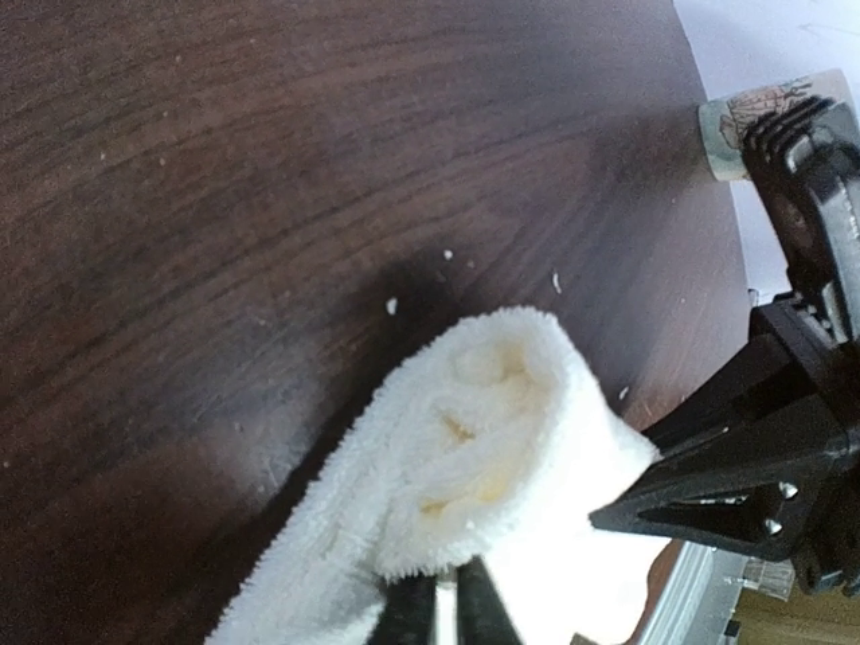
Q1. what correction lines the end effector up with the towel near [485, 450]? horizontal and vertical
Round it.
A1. 0.01 m to the right, 0.03 m up.

